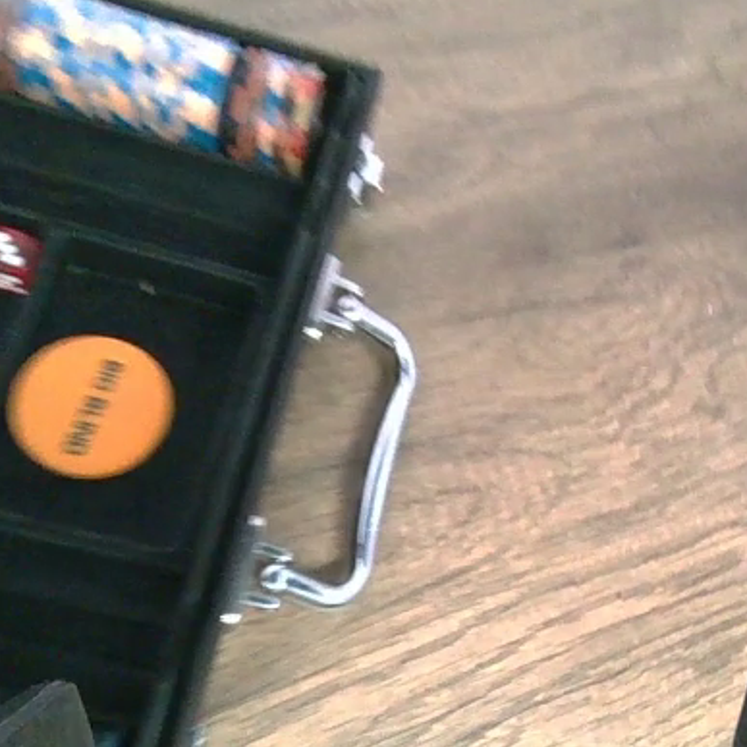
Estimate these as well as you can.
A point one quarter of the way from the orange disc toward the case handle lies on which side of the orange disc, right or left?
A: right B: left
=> A
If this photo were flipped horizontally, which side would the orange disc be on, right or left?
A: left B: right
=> B
